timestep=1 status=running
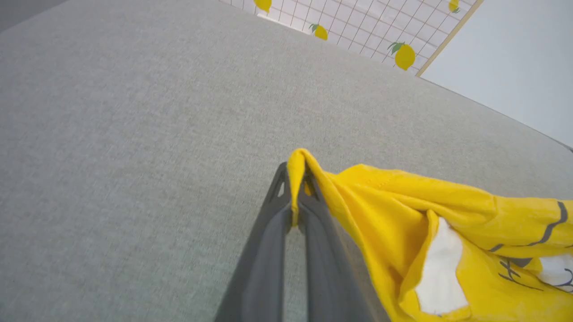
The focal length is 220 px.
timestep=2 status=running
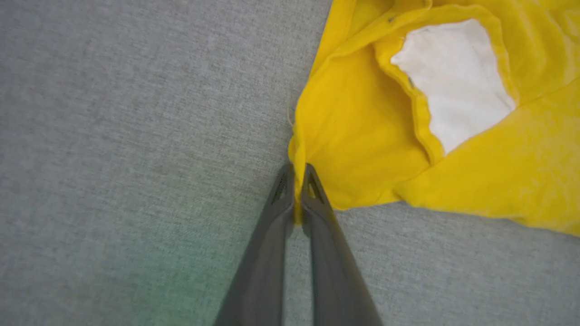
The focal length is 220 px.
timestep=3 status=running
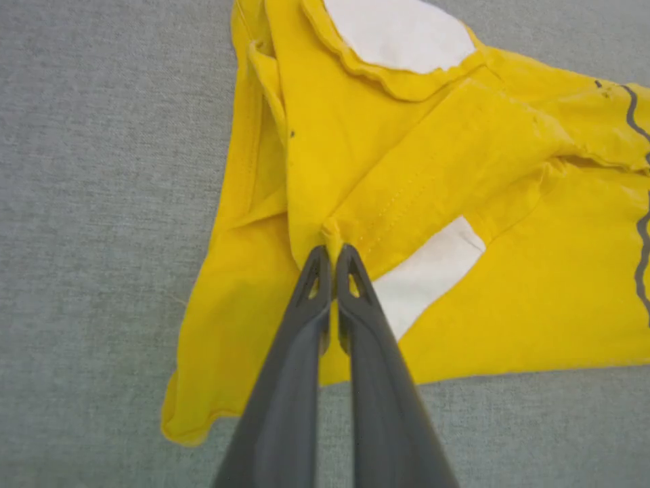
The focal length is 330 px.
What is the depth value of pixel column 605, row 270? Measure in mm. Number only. 161
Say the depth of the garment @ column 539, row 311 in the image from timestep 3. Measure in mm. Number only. 147
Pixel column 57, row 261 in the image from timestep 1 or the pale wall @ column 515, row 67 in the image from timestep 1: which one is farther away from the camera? pale wall @ column 515, row 67 in the image from timestep 1
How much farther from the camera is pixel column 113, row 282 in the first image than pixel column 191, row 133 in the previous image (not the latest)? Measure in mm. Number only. 45
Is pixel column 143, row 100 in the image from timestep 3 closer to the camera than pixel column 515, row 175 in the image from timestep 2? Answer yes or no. no
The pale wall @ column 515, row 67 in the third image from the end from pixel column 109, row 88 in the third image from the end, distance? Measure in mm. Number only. 1401
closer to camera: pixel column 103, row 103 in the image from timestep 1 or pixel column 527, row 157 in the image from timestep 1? pixel column 103, row 103 in the image from timestep 1
